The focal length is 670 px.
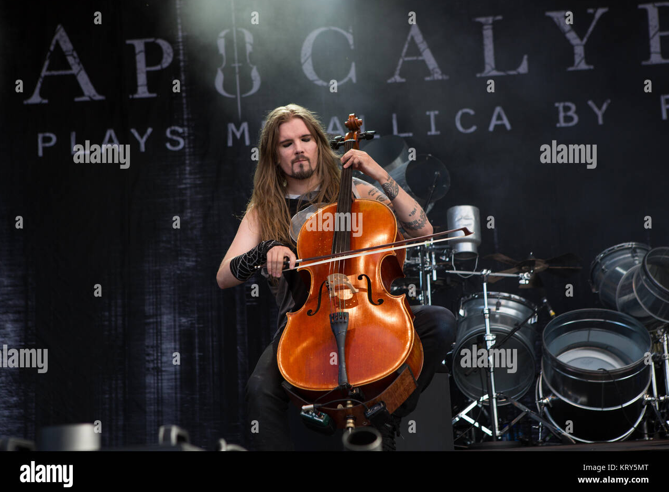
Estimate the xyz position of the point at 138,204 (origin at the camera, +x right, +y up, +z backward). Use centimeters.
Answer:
(-119, 25, -405)

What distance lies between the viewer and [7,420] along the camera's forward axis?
12.7 feet

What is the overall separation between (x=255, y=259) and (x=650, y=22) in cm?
304

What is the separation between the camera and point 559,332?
12.3ft

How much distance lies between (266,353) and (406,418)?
543mm

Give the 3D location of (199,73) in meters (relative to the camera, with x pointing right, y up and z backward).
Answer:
(-0.83, 1.06, -4.09)

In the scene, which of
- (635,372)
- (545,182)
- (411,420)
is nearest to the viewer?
(411,420)

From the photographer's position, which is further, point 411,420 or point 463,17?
point 463,17

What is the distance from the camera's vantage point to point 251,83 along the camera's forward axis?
408 cm

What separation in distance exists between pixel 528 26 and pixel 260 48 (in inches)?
63.7

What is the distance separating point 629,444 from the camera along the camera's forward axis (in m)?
2.47

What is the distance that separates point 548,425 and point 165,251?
7.75ft

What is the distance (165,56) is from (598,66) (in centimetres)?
260

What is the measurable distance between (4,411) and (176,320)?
112 cm

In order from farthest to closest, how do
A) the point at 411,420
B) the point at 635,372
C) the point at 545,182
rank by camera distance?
the point at 545,182, the point at 635,372, the point at 411,420

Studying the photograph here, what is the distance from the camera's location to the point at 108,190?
4070 mm

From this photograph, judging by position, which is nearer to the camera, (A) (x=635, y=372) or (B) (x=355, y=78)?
(A) (x=635, y=372)

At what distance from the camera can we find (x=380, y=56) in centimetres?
408

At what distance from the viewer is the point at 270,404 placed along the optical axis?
6.85 ft

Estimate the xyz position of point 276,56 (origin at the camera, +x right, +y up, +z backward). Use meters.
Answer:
(-0.36, 1.16, -4.10)

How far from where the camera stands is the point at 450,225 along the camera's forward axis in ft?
12.6

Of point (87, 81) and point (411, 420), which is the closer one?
point (411, 420)

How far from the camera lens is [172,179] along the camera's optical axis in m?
4.06
